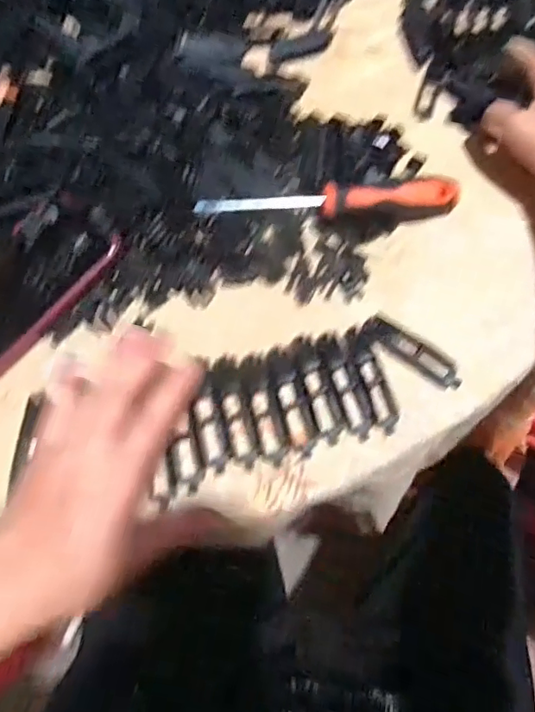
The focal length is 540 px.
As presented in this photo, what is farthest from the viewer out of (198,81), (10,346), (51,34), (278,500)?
(51,34)

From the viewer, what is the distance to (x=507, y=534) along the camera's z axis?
0.54 meters

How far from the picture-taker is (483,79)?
1.512 ft

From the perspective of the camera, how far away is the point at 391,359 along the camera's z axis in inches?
15.23

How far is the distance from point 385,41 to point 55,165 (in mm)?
335

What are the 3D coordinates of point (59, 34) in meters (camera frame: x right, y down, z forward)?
(-0.203, -0.316, 0.513)

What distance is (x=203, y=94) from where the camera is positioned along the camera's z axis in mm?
454

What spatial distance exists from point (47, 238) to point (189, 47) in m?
0.22

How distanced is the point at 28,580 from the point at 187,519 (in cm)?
7.8

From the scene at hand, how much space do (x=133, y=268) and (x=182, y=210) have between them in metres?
0.06

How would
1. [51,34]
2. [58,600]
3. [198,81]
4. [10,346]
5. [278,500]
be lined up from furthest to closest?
1. [51,34]
2. [198,81]
3. [10,346]
4. [278,500]
5. [58,600]

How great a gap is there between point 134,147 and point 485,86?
32.4 centimetres

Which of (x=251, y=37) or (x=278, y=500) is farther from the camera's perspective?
(x=251, y=37)

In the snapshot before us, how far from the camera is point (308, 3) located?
19.88 inches

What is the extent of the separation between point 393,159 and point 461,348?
17.9cm

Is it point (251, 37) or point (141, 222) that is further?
point (251, 37)

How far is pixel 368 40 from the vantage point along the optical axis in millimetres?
501

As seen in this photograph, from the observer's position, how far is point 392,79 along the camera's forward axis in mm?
480

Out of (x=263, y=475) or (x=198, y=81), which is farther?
(x=198, y=81)

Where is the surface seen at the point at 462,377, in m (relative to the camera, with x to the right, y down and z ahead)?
(0.140, 0.014, 0.380)

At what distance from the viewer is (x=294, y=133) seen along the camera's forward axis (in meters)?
0.43

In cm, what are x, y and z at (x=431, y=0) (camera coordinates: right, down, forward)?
(16.8, -36.8, 50.1)

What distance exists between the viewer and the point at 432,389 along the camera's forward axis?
38.1 cm
